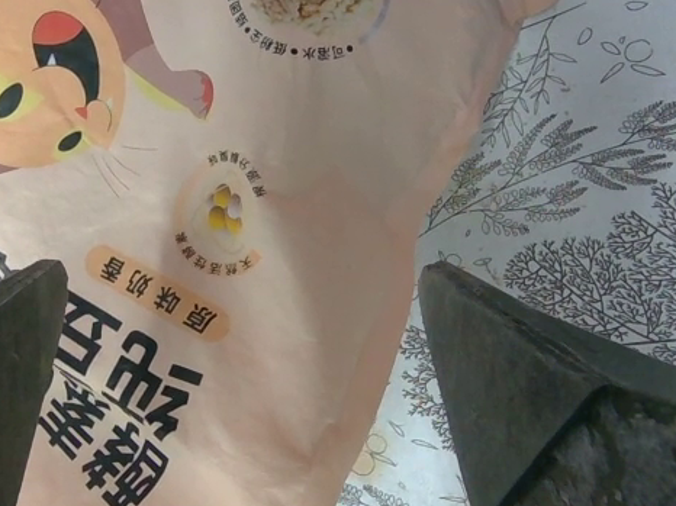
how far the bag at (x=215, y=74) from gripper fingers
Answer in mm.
71 millimeters
